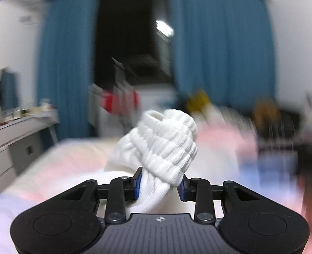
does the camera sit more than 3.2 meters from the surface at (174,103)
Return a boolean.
false

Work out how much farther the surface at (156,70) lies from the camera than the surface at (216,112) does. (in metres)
approximately 0.59 meters

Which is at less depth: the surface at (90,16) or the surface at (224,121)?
the surface at (224,121)

